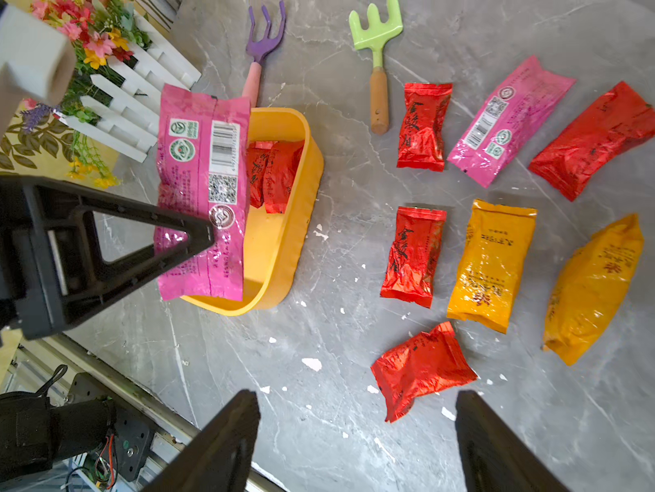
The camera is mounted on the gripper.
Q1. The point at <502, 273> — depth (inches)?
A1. 9.3 inches

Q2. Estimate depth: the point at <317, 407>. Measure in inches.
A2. 12.5 inches

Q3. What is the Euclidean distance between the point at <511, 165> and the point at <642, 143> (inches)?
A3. 4.0 inches

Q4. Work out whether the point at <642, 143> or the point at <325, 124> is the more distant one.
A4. The point at <325, 124>

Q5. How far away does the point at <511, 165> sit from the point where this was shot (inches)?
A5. 11.3 inches

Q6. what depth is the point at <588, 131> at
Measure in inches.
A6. 9.2 inches

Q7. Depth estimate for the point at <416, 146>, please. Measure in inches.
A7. 12.2 inches

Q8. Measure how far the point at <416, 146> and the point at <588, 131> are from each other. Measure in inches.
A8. 6.2 inches

